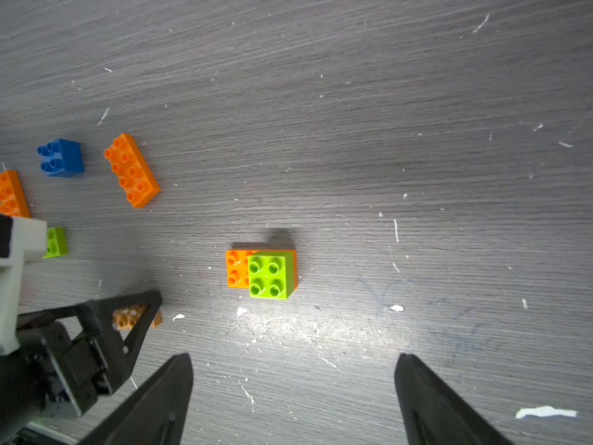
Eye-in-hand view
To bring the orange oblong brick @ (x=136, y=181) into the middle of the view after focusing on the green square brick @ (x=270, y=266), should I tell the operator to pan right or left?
left
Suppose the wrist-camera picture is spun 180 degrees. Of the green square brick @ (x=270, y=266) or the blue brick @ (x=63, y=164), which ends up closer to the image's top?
the green square brick
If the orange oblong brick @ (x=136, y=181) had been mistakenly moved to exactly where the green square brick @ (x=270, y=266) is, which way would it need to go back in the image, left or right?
left
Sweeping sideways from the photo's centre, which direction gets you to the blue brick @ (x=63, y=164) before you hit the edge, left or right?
left
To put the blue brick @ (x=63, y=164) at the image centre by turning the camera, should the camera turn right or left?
left
